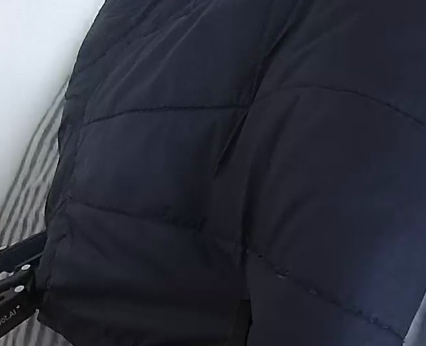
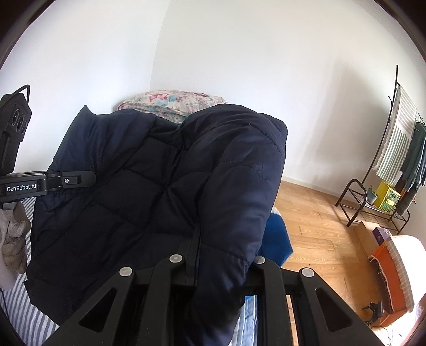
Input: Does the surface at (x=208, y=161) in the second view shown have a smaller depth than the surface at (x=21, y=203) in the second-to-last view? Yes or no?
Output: Yes
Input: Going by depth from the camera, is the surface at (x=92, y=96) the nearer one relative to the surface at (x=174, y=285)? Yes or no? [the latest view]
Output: No
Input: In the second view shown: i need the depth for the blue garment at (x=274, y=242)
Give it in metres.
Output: 0.320
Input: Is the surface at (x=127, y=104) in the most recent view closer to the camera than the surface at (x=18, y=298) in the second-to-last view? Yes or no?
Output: No
